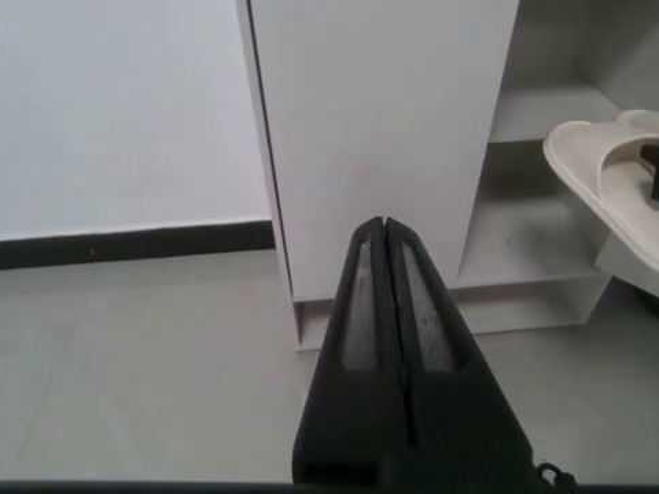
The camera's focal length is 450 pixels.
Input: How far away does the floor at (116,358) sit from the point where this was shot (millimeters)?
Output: 602
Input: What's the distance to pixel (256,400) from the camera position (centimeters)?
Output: 55.9
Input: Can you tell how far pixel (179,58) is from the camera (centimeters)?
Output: 53.4
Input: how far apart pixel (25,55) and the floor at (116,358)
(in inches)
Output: 15.1
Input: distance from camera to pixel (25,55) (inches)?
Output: 20.5
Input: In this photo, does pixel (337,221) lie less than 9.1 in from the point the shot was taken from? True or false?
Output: false
